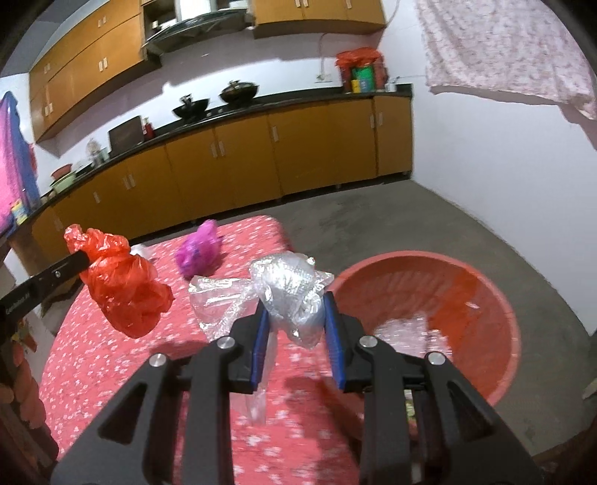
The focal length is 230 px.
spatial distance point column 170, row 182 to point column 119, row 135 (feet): 3.2
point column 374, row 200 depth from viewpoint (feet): 5.2
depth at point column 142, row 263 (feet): 0.6
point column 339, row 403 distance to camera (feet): 0.6
